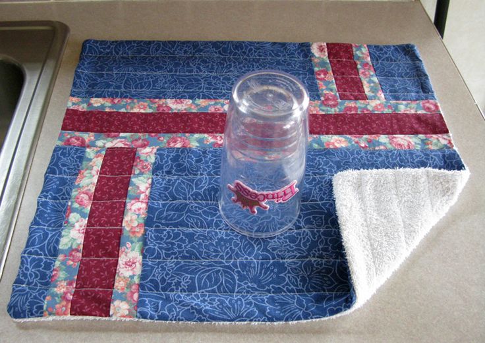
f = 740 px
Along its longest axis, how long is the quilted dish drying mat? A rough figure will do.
approx. 45 cm

